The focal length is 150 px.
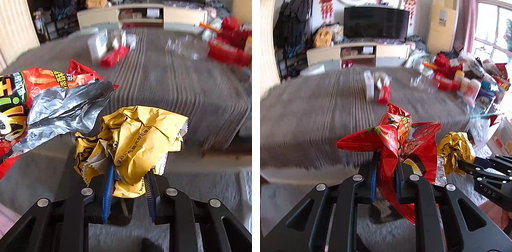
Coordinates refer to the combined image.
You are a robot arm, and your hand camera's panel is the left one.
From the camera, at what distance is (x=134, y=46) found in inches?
15.56

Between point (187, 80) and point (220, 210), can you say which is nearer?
point (220, 210)

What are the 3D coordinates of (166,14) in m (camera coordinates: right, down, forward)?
(0.418, -1.167, 1.157)

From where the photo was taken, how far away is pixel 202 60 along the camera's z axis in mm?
325

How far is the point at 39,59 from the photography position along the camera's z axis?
1.544ft

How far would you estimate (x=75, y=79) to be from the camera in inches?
7.05

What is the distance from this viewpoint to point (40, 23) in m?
1.564

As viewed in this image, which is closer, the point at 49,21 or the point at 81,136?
the point at 81,136

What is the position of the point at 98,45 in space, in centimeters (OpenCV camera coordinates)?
(-7.0, -20.7, 32.8)

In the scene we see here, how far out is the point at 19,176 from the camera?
565 millimetres

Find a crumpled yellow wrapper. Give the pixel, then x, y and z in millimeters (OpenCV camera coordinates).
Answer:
[140, 139], at (11, 11, 116)

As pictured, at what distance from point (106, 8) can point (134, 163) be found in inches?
68.55

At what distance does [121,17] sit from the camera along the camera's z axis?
1329mm

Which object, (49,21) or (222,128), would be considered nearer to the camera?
(222,128)

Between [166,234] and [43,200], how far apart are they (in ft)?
1.641

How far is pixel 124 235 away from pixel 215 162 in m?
0.438

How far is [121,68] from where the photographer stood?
0.317 meters

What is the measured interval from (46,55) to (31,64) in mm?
75
